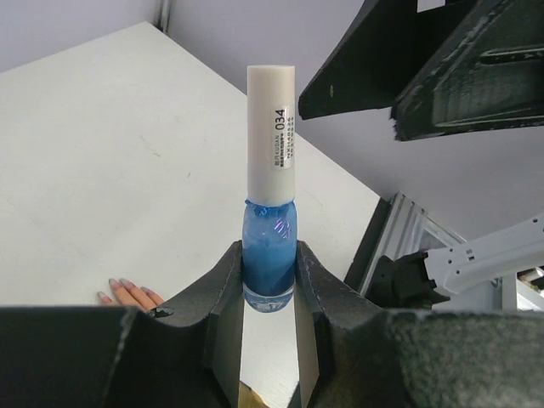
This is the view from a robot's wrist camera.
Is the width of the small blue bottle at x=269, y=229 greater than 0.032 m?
No.
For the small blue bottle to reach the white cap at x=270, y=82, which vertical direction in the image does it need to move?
Up.
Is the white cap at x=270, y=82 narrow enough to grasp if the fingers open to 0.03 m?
Yes.
